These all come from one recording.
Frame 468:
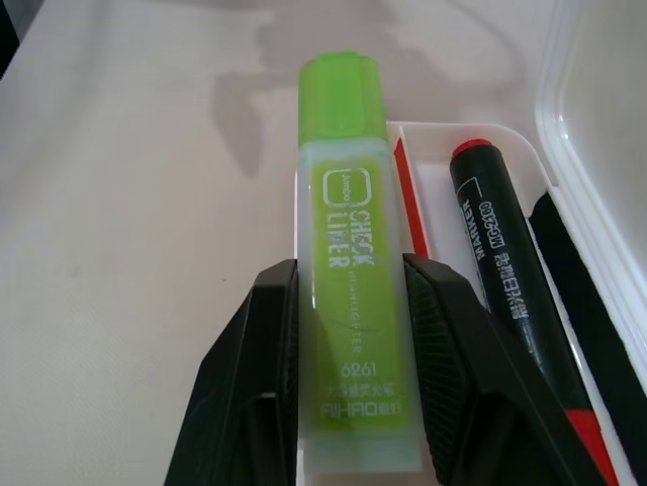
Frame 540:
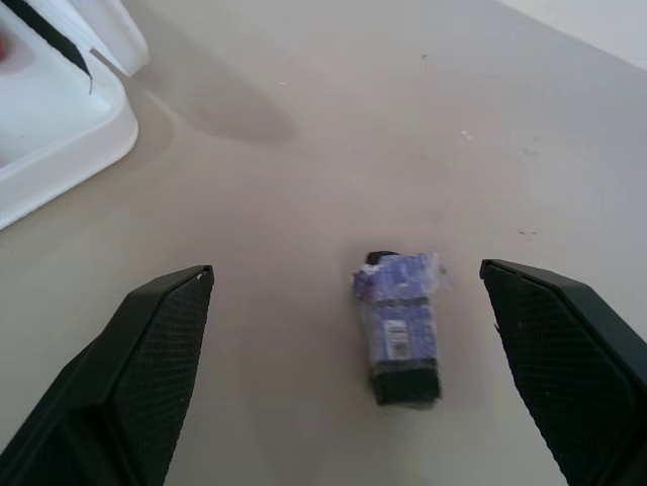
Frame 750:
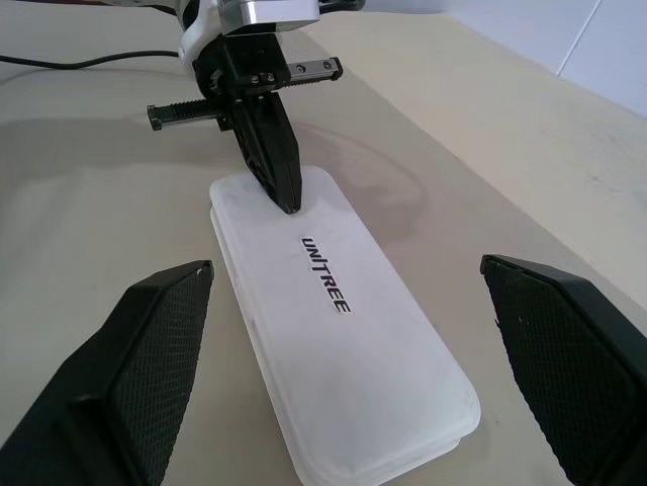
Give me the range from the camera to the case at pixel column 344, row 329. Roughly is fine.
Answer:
It's about 0.20 m away.
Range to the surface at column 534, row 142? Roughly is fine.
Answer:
About 0.45 m.
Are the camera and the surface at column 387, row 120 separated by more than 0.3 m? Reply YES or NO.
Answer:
YES
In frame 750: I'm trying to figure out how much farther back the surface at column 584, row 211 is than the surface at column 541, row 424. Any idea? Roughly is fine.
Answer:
Roughly 0.28 m.
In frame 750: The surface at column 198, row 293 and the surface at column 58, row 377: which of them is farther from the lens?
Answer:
The surface at column 198, row 293 is the farther one.
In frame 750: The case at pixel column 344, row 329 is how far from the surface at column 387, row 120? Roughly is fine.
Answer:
They're about 0.28 m apart.
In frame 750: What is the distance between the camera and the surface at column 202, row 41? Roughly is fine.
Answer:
It's roughly 0.23 m from the lens.
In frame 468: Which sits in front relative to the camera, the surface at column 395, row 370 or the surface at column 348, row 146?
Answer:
The surface at column 395, row 370 is closer to the camera.
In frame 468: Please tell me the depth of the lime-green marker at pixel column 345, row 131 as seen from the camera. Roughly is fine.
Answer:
I'd say 0.11 m.
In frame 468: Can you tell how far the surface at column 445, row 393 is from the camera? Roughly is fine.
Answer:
It's about 0.07 m away.
